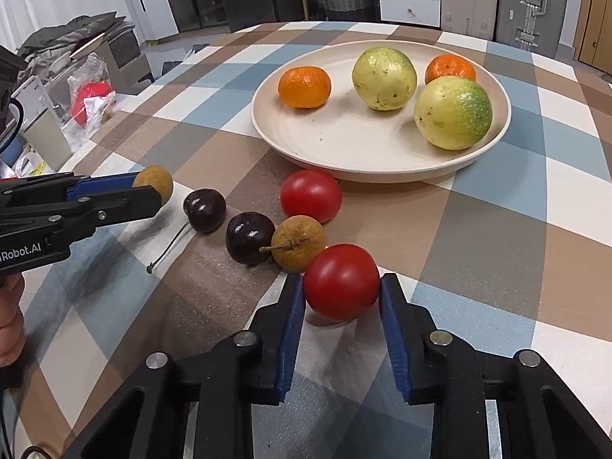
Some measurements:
**Question:** If a tool must reach the red tomato at x=341, y=282 from the side facing the yellow-green fruit at x=452, y=111, is that right or left, from the camera's view?
**Answer:** right

**Question:** Is more or less of the yellow-green fruit at x=452, y=111 found on the photo's right half than on its left half?
**Answer:** more

**Question:** Does `assert z(the red tomato at x=341, y=282) <= z(the yellow-green fruit at x=452, y=111)` pass, with z the distance along the camera's optical axis?
**Answer:** yes

**Question:** First claim: the yellow-green fruit at x=452, y=111 is not nearer the camera than the red tomato at x=341, y=282. Second claim: the red tomato at x=341, y=282 is not nearer the camera than the yellow-green fruit at x=452, y=111. Which is accurate, the second claim or the first claim?
**Answer:** the first claim

